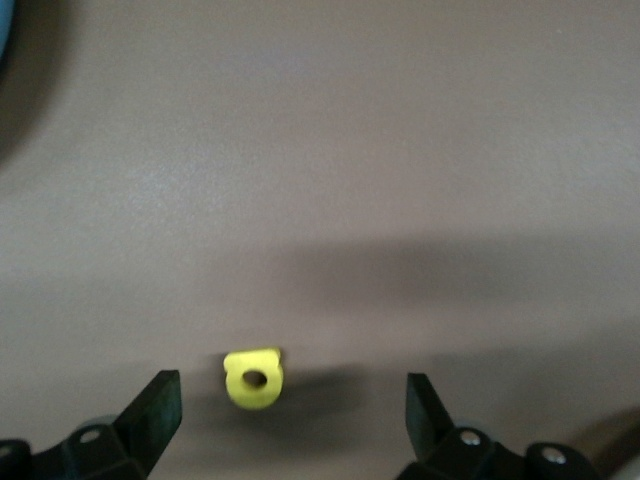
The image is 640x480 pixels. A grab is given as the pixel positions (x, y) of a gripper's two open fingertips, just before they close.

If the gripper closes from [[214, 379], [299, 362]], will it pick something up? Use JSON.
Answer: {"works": true}

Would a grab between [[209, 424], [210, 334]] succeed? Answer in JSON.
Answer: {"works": false, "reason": "slips"}

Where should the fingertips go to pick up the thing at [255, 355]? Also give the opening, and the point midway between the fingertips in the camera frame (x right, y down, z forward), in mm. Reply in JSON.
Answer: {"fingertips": [[203, 379], [307, 371]], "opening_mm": 47, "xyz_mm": [-30, 60, 172]}

